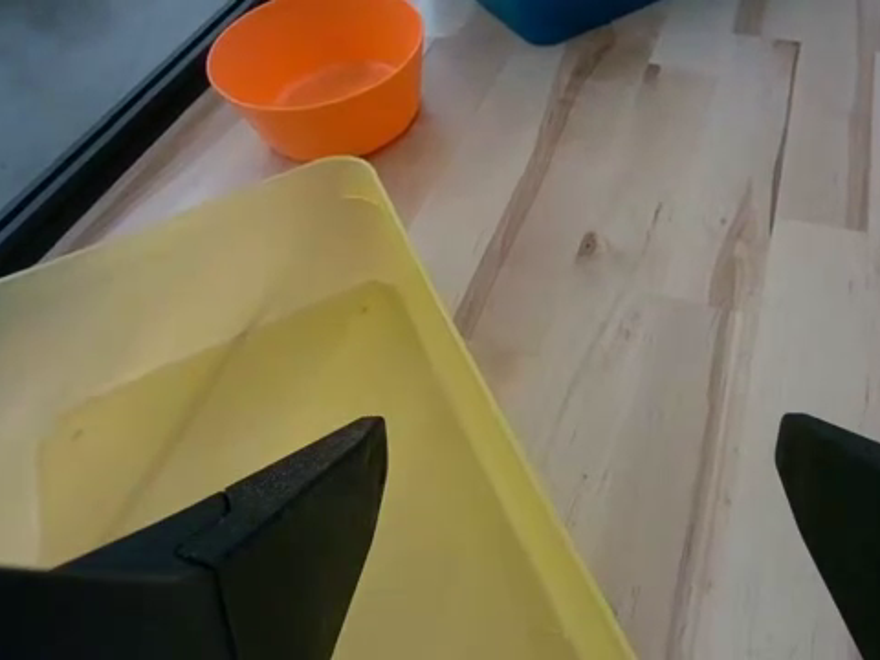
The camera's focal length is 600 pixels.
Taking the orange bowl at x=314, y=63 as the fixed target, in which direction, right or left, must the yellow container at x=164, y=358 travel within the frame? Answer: right
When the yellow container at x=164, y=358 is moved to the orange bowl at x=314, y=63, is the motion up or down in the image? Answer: up
